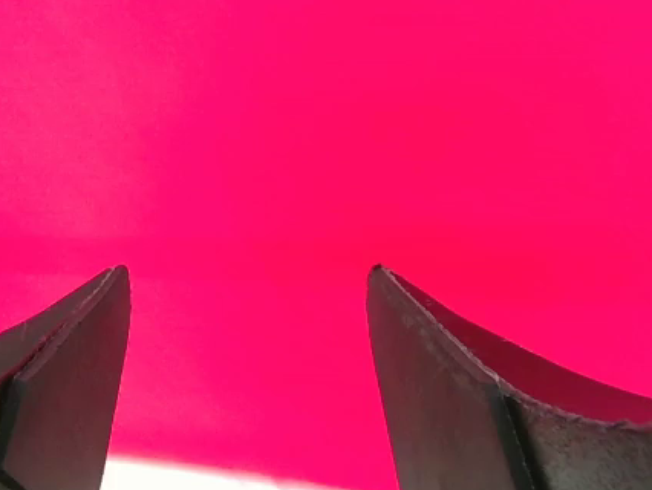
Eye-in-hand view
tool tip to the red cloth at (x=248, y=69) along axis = 11.7 centimetres.
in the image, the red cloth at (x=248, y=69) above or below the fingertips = Above.
